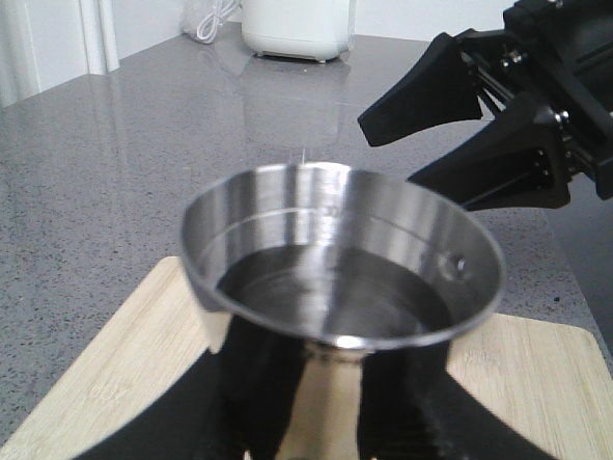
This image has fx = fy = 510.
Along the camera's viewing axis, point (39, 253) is 0.379m out.
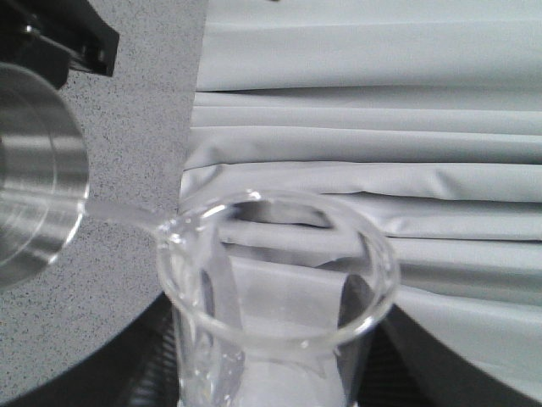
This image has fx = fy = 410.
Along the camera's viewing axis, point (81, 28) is 0.148m out.
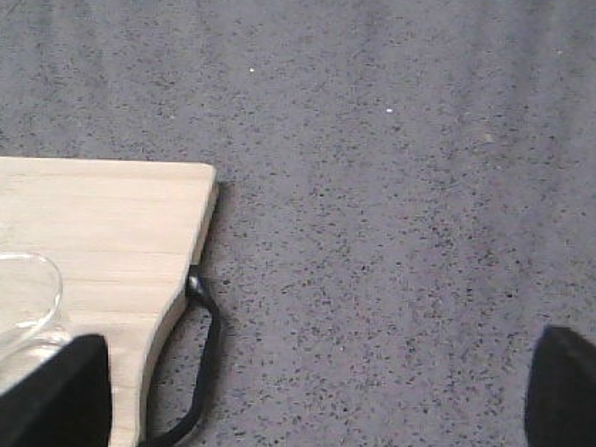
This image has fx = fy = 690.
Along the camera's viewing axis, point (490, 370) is 0.327m out.
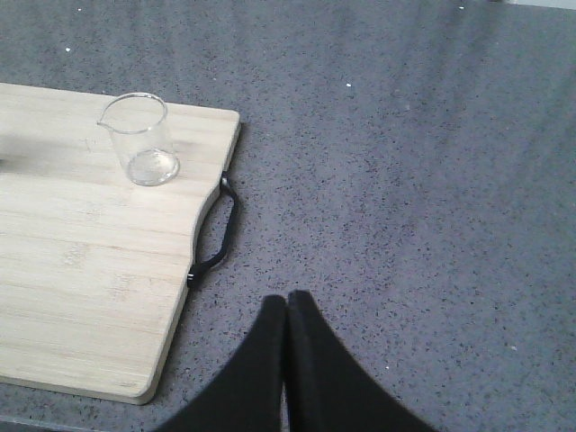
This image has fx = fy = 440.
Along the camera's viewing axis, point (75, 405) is 0.269m out.
